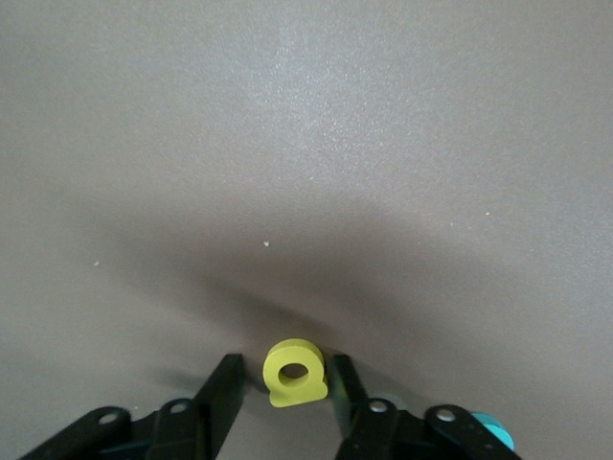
1. Can you tell if the spot at column 333, row 33 is more than 0.1 metres away from the camera?
yep
2. distance camera the spot at column 466, row 124
Answer in m. Number only.
0.138
3. What's the distance between the spot at column 315, row 299 and the spot at column 525, row 376 (m)? Number only.
0.093
4. Find the distance between the spot at column 315, row 299 and the camera. Answer in m. Number only.
0.149
5. Tell me how far into the scene the spot at column 226, row 319 sits, measured from the camera. Answer in m. Number only.
0.150
6. Please verify whether the lens is less than 0.3 metres from the spot at column 525, row 376.
yep
7. Camera-to-spot at column 515, row 419 range (m)? Number only.
0.156
8. In this picture, how far from the camera is the spot at column 238, row 281 (m)? Number only.
0.148
